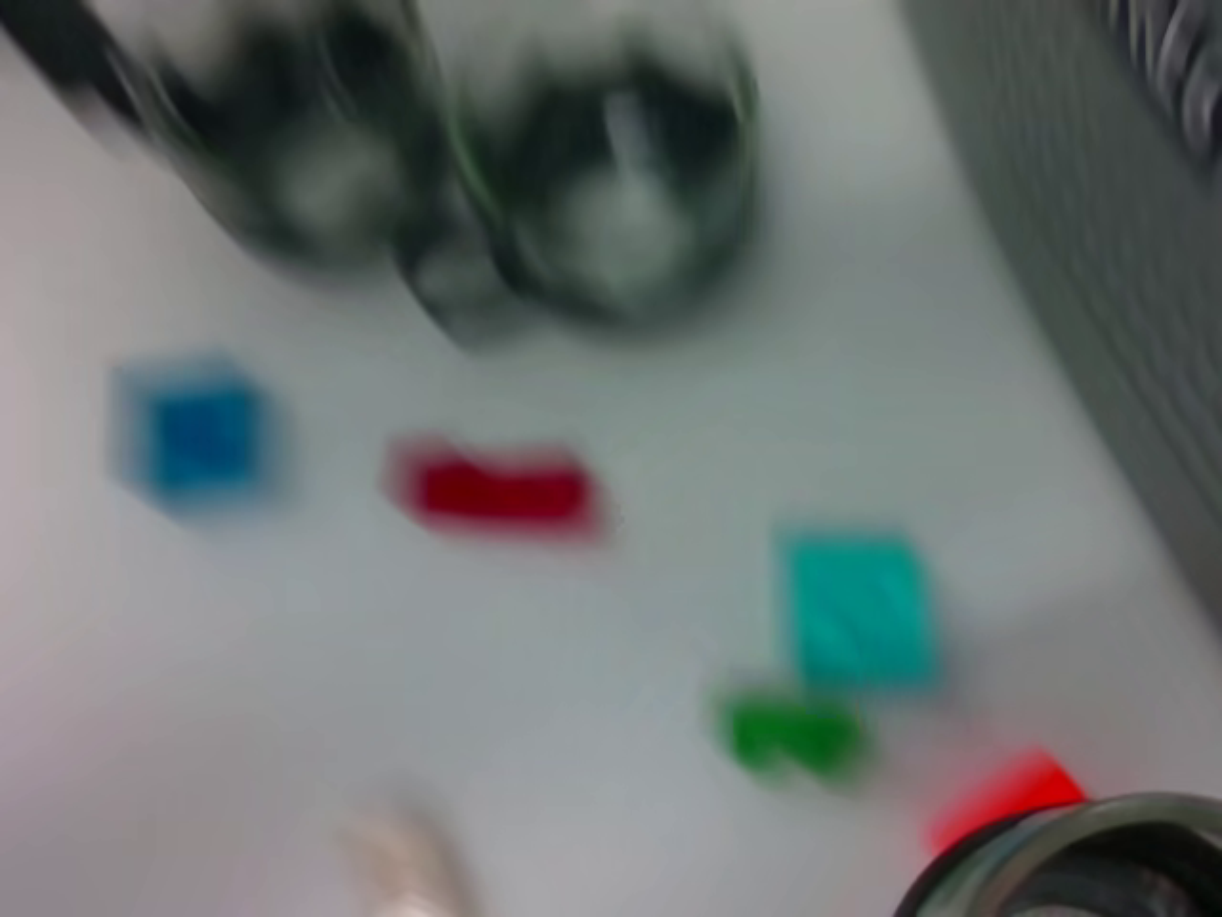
1. i wonder if the blue block near (860,602) is wider than 0.9 in
A. No B. Yes
B
2. Find the distance between the blue block near (860,602) and the camera.
A. 52.5 in B. 24.1 in C. 5.0 in D. 11.0 in
D
